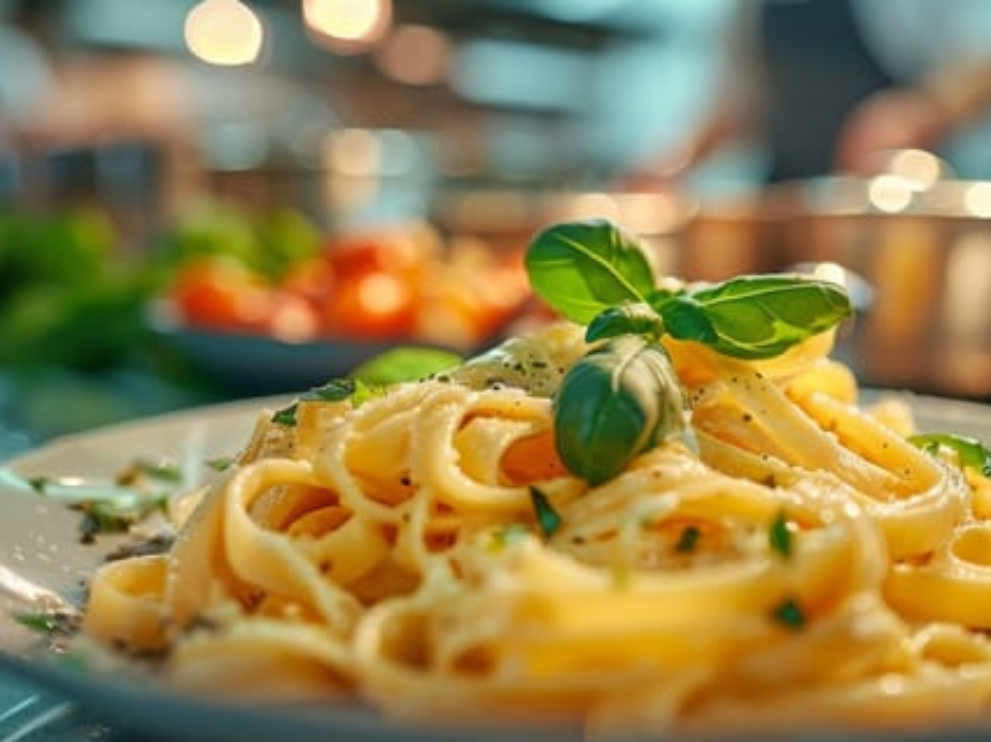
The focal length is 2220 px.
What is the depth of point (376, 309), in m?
0.71
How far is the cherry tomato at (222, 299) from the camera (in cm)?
74.6
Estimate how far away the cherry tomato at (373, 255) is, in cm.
80.9
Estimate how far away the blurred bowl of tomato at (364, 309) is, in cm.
72.8
